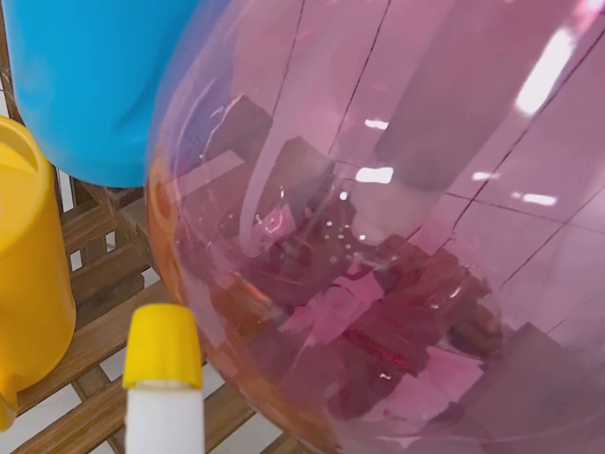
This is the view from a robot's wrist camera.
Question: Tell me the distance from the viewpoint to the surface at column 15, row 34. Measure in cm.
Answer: I'd say 16.1 cm.

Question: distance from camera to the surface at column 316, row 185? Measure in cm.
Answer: It's 9.5 cm away.

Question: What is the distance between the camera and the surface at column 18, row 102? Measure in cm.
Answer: It's about 18.1 cm away.

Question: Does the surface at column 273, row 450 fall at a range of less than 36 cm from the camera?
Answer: yes

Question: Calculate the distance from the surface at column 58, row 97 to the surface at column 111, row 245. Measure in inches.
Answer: 7.2 in or so.

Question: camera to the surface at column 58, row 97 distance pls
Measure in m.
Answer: The depth is 0.166 m.

